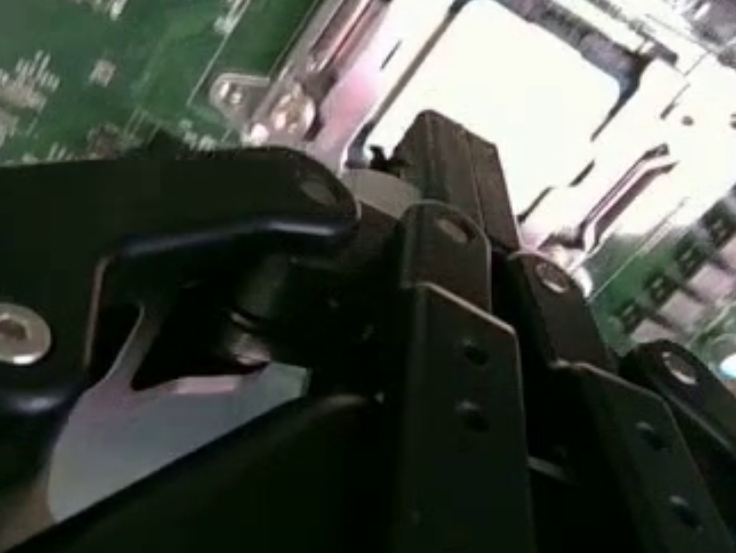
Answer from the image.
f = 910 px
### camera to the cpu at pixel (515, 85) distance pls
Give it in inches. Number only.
7.2

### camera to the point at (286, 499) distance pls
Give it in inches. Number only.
2.9

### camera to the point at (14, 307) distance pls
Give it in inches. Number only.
2.9

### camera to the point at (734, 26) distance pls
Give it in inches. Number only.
7.1

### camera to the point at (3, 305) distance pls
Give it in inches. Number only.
2.9

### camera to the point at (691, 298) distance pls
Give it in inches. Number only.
8.5

